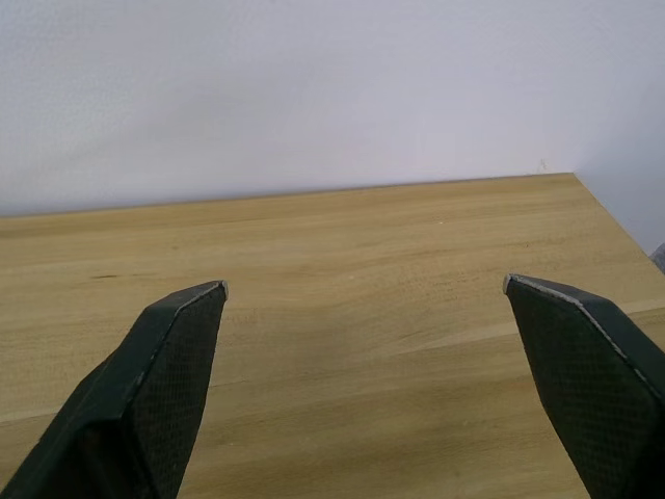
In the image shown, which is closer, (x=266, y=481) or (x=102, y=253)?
(x=266, y=481)

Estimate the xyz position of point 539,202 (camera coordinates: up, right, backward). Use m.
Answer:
(0.029, 0.122, -0.239)

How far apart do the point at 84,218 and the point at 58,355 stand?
2.84 inches

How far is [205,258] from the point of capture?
0.610 ft

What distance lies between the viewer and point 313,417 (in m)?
0.14

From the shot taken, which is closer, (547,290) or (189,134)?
(547,290)

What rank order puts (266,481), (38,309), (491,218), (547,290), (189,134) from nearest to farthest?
(547,290) < (266,481) < (38,309) < (189,134) < (491,218)

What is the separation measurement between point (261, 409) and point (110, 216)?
0.12 metres

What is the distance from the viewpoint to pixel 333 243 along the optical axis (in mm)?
201

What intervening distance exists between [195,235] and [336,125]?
0.09 metres

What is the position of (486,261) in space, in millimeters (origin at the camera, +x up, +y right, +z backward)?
(-5, 77, -204)

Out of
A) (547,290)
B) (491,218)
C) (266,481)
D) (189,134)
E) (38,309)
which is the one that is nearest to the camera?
(547,290)

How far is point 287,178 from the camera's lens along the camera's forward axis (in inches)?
8.61

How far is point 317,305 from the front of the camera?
6.96 inches

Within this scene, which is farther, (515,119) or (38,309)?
(515,119)

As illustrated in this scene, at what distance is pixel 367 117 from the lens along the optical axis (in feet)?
0.66

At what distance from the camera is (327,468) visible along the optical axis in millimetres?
133

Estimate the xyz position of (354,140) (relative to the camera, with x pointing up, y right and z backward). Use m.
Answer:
(0.056, 0.011, -0.209)

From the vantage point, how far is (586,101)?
21.8 cm

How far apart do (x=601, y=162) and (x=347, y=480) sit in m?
0.24

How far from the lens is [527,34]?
18.4 centimetres

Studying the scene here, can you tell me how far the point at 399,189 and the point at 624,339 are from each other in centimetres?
17.4
